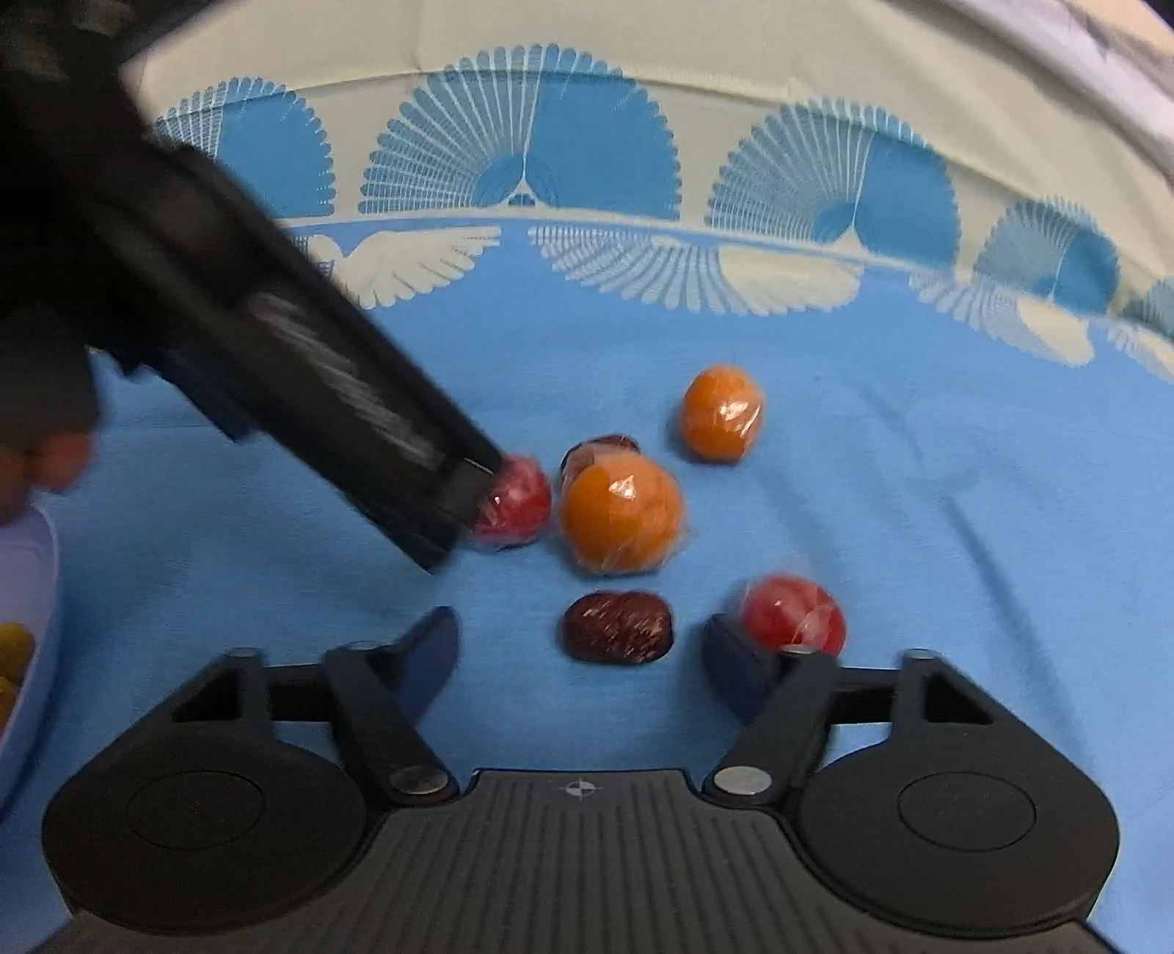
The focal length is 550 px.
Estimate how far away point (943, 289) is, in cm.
39.7
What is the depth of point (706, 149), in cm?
39.7
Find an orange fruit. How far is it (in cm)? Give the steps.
Location: (621, 514)
Endpoints: (597, 458), (648, 570)
Size in the image = √((648 − 597)² + (570 − 458)²) = 123 px
Physical size ≈ 3.8 cm
Distance = focal length × physical size / size in the image = 550 × 3.8 / 123 = 17.0 cm
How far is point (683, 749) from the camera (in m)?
0.131
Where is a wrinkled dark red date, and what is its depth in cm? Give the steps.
Location: (605, 627)
Endpoints: (562, 626), (672, 628)
Size in the image = √((672 − 562)² + (628 − 626)²) = 110 px
Physical size ≈ 3.1 cm
Distance = focal length × physical size / size in the image = 550 × 3.1 / 110 = 15.5 cm
